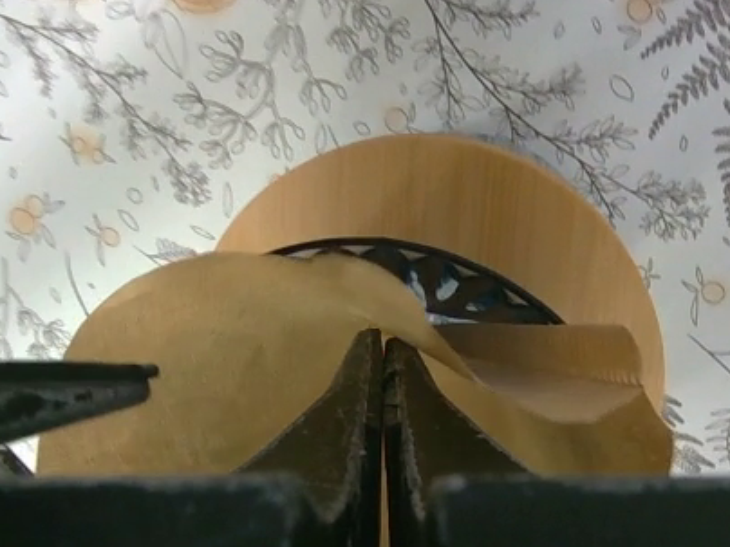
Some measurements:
**Please verify whether the lens is less than 500 millimeters from the surface at (552,105).**
Yes

**how far is the surface at (313,98) from the surface at (373,450) in real life
A rough figure will do.**
The Euclidean distance from the surface at (373,450) to the surface at (313,98) measures 204 millimeters.

**How far from the surface at (329,457) is the surface at (44,529)? A rough figure will do.**
A straight line from the surface at (44,529) to the surface at (329,457) would be 53 millimeters long.

**quick check: the surface at (644,147) or the surface at (373,450) closer to cam?**
Weighing the surface at (644,147) against the surface at (373,450) for camera distance, the nearer is the surface at (373,450).

**Is the surface at (329,457) farther from the camera than the surface at (44,529), or is it the other way around?**
In terms of distance to the camera, between the surface at (329,457) and the surface at (44,529) the larger belongs to the surface at (329,457).

